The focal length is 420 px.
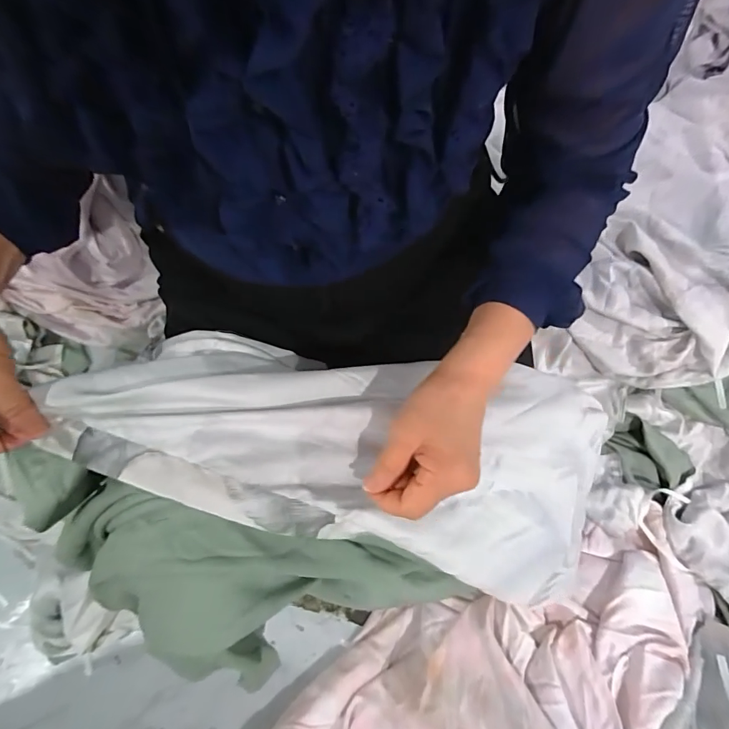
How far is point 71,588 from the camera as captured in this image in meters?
0.649

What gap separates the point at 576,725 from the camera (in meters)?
0.525

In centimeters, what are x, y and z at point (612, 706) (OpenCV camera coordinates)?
(31.9, 44.0, 53.4)

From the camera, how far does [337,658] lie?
2.238ft

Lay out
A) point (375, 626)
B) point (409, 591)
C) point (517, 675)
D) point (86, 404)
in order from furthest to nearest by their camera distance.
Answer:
point (375, 626), point (517, 675), point (409, 591), point (86, 404)

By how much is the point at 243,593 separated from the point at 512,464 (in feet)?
0.875

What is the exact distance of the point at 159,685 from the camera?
686 mm

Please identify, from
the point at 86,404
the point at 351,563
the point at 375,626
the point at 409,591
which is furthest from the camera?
the point at 375,626

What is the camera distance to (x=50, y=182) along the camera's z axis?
13.62 inches

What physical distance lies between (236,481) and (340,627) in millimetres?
541

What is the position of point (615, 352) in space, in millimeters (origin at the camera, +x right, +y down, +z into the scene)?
(441, -21, 731)

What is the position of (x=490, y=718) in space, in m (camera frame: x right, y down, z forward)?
(0.170, 0.479, 0.562)

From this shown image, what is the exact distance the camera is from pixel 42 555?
722mm

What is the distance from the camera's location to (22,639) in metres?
0.693

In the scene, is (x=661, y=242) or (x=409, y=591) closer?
(x=409, y=591)

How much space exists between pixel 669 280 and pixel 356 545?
2.228 ft

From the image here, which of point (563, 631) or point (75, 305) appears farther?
point (75, 305)

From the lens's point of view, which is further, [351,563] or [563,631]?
[563,631]

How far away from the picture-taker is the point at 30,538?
714mm

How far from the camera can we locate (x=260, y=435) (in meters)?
0.323

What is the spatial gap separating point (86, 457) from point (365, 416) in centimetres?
21.5

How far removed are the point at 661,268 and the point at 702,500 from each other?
40.8cm

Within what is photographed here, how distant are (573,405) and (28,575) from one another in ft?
3.162
